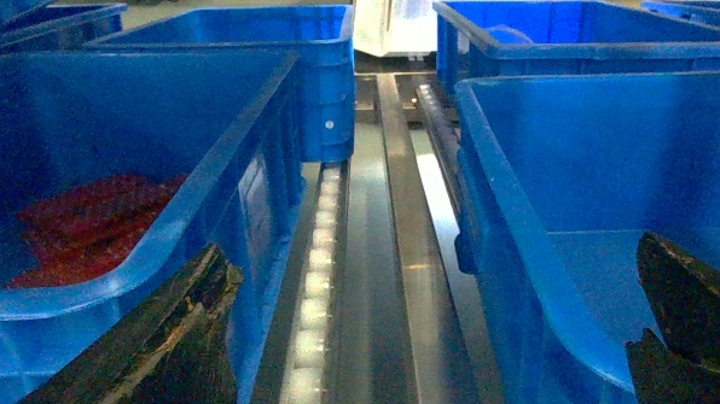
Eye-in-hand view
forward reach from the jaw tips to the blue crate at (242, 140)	19 cm
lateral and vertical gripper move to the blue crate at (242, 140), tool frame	10 cm to the left; 8 cm down
